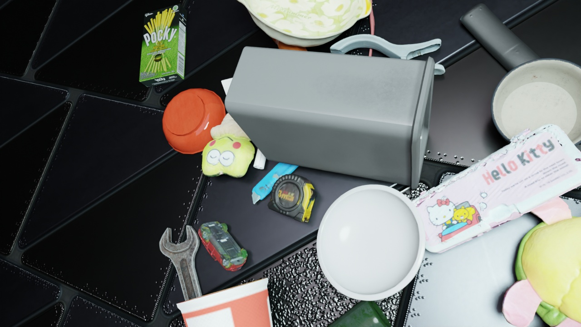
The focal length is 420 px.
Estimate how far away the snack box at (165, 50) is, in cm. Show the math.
Opposite edges: (166, 7), (162, 84)
Actual span across the view ≈ 14.5 cm
Span in the image = √((166 − 162)² + (84 − 7)²) = 77 px
Distance = focal length × actual span / span in the image = 420 × 14.5 / 77 = 79.1 cm
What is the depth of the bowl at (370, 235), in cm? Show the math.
Opposite edges: (371, 184), (370, 301)
Actual span across the view ≈ 15.4 cm
Span in the image = √((371 − 370)² + (301 − 184)²) = 117 px
Distance = focal length × actual span / span in the image = 420 × 15.4 / 117 = 55.3 cm
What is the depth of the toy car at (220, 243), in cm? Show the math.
Opposite edges: (204, 223), (239, 269)
Actual span across the view ≈ 8.8 cm
Span in the image = √((239 − 204)² + (269 − 223)²) = 58 px
Distance = focal length × actual span / span in the image = 420 × 8.8 / 58 = 63.7 cm
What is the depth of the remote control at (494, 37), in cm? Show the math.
Opposite edges: (469, 10), (523, 63)
Actual span across the view ≈ 10.5 cm
Span in the image = √((523 − 469)² + (63 − 10)²) = 76 px
Distance = focal length × actual span / span in the image = 420 × 10.5 / 76 = 58.0 cm
